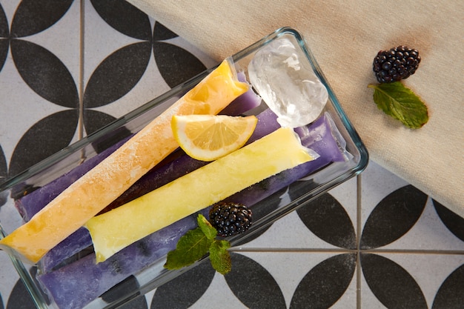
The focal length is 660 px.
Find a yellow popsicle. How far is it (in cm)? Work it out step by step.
Position in the image: (196, 190)
Edges: (93, 241), (298, 141)
Size in pixels = sqrt((298 - 93)^2 + (241 - 141)^2) = 228 px
Actual size: about 13.4 cm
Distance = focal length * actual size / size in pixels = 660 * 13.4 / 228 = 38.8 cm
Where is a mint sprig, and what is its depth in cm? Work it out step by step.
Position in the image: (201, 248)
Edges: (167, 253), (230, 246)
Size in pixels = sqrt((230 - 167)^2 + (253 - 246)^2) = 63 px
Actual size: about 3.7 cm
Distance = focal length * actual size / size in pixels = 660 * 3.7 / 63 = 38.8 cm
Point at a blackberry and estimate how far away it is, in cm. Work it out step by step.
Position in the image: (396, 64)
Edges: (373, 71), (419, 55)
Size in pixels = sqrt((419 - 373)^2 + (71 - 55)^2) = 49 px
Actual size: about 3.1 cm
Distance = focal length * actual size / size in pixels = 660 * 3.1 / 49 = 41.8 cm
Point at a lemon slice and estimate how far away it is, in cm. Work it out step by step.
Position in the image: (212, 134)
Edges: (174, 136), (253, 130)
Size in pixels = sqrt((253 - 174)^2 + (136 - 130)^2) = 79 px
Actual size: about 4.6 cm
Distance = focal length * actual size / size in pixels = 660 * 4.6 / 79 = 38.4 cm
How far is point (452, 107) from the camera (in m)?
0.436
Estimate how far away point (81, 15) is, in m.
0.462
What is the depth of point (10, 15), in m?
0.461
